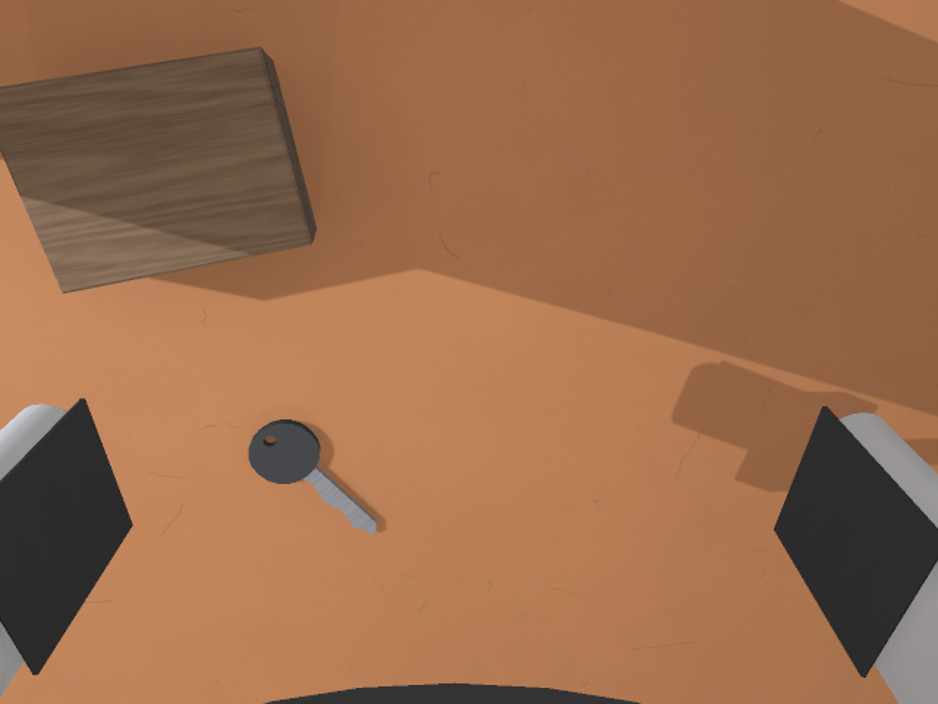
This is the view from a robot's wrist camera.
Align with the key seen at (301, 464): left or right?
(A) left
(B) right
A
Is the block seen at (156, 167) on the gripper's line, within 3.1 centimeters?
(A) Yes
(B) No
B
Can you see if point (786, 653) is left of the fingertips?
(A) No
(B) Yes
A
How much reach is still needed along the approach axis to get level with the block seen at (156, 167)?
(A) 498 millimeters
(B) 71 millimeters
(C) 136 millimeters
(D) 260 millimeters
B
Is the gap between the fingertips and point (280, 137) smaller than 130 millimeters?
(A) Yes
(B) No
A
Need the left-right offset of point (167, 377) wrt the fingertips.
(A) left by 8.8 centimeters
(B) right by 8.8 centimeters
A
